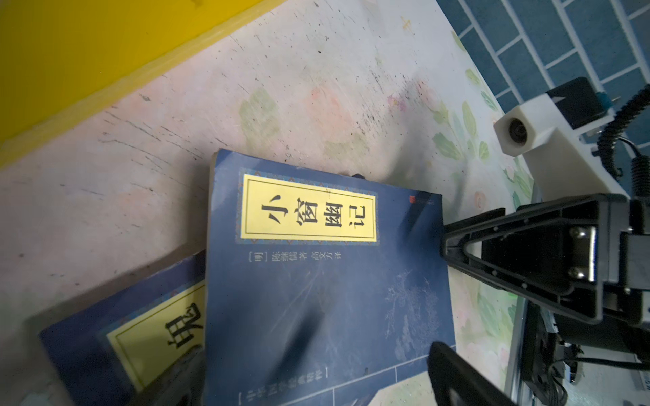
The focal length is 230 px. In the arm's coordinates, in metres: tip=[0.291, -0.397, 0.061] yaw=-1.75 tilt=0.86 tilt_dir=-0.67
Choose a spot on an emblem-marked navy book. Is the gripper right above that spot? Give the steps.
Emblem-marked navy book: pixel (328, 305)
Spot straight below the gripper: (291, 343)
Error right in the image: about 0.022 m
Error up in the image: about 0.015 m
Image right, in the arm's axes = (cos(yaw), sin(yaw)) = (cos(-1.75), sin(-1.75)) = (-0.178, -0.984)
Image up, in the arm's axes = (-sin(yaw), cos(yaw)) = (0.984, -0.178)
Move = error right * image right + error up * image up = 0.022 * (-0.178, -0.984) + 0.015 * (0.984, -0.178) = (0.011, -0.024) m
New position = tip + move = (0.291, -0.397) + (0.011, -0.024) = (0.302, -0.421) m
Length of the move = sqrt(0.011^2 + (-0.024)^2) = 0.026 m
Lined up (within 0.02 m)? 0.026 >= 0.02, so no
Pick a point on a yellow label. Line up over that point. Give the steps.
Yellow label: pixel (287, 210)
Spot straight below the gripper: (291, 343)
Error right in the image: about -0.007 m
Error up in the image: about 0.061 m
Image right, in the arm's axes = (cos(yaw), sin(yaw)) = (cos(-1.75), sin(-1.75)) = (-0.178, -0.984)
Image up, in the arm's axes = (-sin(yaw), cos(yaw)) = (0.984, -0.178)
Move = error right * image right + error up * image up = -0.007 * (-0.178, -0.984) + 0.061 * (0.984, -0.178) = (0.061, -0.004) m
New position = tip + move = (0.291, -0.397) + (0.061, -0.004) = (0.352, -0.401) m
Length of the move = sqrt(0.061^2 + (-0.004)^2) = 0.061 m
Lined up to begin with (within 0.02 m)? 0.061 >= 0.02, so no
